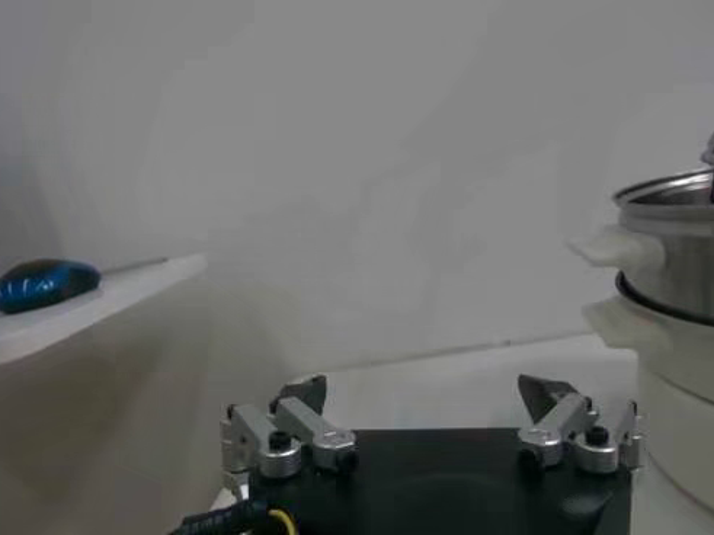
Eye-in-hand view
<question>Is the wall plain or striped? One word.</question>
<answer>Plain</answer>
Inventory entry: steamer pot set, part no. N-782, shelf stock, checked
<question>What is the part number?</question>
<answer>The part number is N-782.</answer>
<question>What's the depth of the blue mouse located at (x=47, y=281) in this frame (inches)? Answer in a sentence.</question>
<answer>By my estimate, the blue mouse located at (x=47, y=281) is 17.4 inches from the camera.</answer>
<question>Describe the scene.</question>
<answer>A gripper with metal jaws on a black base points toward a pale wall and a white surface. On the left, a shiny blue and black object rests on a white ledge. On the right, stacked pots with pale handles are partly in view.</answer>
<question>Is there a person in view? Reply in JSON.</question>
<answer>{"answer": "no"}</answer>
<question>Let me know the depth of pixel (x=192, y=295). Measure in inches. Answer in a sentence.</question>
<answer>Relative to the camera, pixel (x=192, y=295) sits at a depth of 28.8 inches.</answer>
<question>By how much does the camera's distance to pixel (x=135, y=383) exceed its distance to pixel (x=585, y=218) (inches)? Answer in a sentence.</question>
<answer>Relative to pixel (x=585, y=218), pixel (x=135, y=383) is further back by 6.0 inches.</answer>
